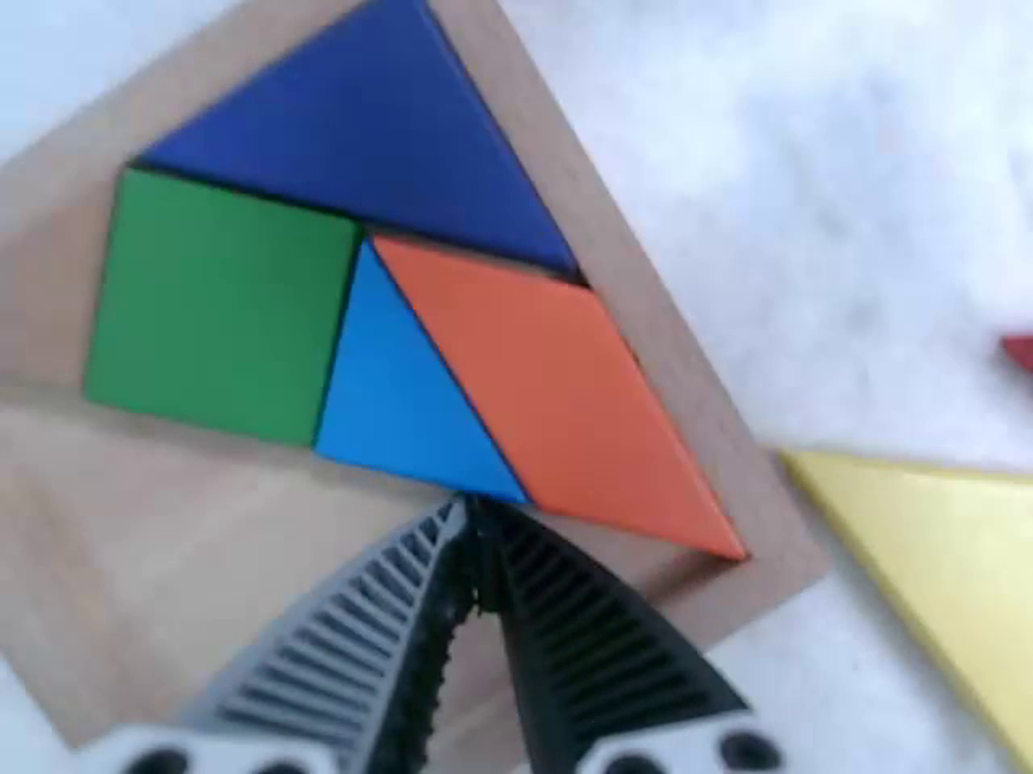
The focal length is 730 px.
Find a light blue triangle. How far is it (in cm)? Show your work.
Position in the image: (397, 397)
Endpoints: (316, 450), (446, 369)
Size in the image = √((446 - 316)² + (450 - 369)²) = 153 px
Real size ≈ 2.5 cm
Depth = focal length · real size / size in the image = 730 · 2.5 / 153 = 11.9 cm
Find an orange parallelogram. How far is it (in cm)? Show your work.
Position in the image: (549, 379)
Endpoints: (492, 439), (631, 353)
Size in the image = √((631 - 492)² + (439 - 353)²) = 163 px
Real size ≈ 2.6 cm
Depth = focal length · real size / size in the image = 730 · 2.6 / 163 = 11.6 cm
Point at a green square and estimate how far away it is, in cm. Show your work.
Position in the image: (218, 307)
Endpoints: (103, 282), (337, 333)
Size in the image = √((337 - 103)² + (333 - 282)²) = 239 px
Real size ≈ 3.7 cm
Depth = focal length · real size / size in the image = 730 · 3.7 / 239 = 11.3 cm
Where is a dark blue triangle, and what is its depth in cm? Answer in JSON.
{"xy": [381, 136], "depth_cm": 11.0}
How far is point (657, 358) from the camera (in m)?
0.116
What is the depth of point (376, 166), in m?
0.111
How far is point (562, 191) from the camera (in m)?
0.113
